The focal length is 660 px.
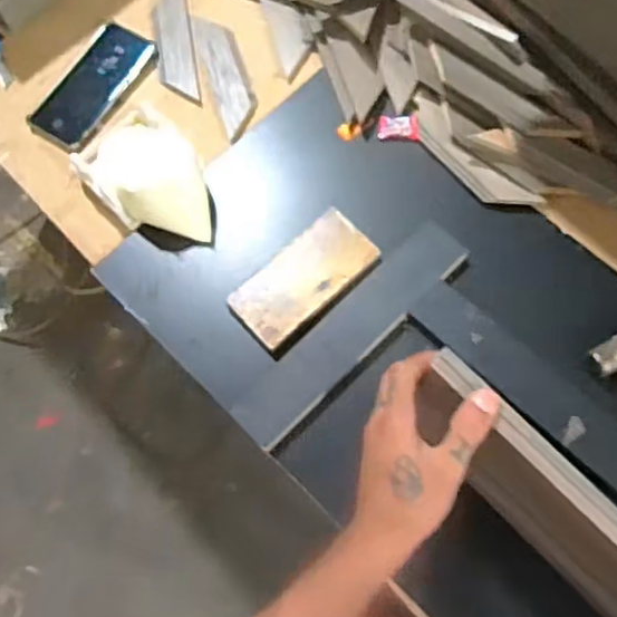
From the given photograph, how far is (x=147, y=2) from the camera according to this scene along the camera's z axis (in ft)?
2.789

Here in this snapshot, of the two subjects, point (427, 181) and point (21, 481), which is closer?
point (427, 181)

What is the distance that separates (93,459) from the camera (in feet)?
5.051

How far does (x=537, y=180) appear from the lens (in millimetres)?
684

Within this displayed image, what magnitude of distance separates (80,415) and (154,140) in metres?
1.008

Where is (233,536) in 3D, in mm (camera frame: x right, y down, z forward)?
(-170, 518, 1485)

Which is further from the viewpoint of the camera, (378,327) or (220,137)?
(220,137)

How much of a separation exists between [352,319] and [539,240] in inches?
8.30

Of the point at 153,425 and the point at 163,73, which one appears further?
the point at 153,425

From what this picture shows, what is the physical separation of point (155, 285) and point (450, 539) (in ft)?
1.305

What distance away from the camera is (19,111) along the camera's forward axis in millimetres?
812

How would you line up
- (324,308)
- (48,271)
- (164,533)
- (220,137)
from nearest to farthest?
(324,308) < (220,137) < (164,533) < (48,271)

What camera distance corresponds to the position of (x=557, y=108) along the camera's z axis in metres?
0.697

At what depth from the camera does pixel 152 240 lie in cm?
73.1

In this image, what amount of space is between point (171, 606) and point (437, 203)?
1.126 metres

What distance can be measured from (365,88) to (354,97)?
19 mm

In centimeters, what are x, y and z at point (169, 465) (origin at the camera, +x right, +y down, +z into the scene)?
(-32.6, 36.9, 154.4)

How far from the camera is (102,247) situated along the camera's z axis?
73.9cm

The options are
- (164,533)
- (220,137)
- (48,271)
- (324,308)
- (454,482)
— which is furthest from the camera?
(48,271)

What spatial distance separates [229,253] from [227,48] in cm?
26.2

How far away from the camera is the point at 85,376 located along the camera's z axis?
1603mm

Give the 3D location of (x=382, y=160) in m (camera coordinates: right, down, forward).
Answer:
(0.082, -0.163, 0.739)

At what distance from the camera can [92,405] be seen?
5.196 ft
